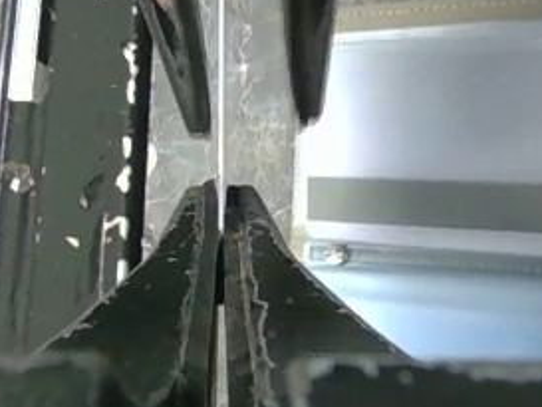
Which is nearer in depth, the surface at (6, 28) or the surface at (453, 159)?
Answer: surface at (453, 159)
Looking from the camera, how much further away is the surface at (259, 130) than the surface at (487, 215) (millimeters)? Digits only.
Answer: 52
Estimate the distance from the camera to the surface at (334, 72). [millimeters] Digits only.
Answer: 256
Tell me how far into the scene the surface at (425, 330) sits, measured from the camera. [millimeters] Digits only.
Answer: 239
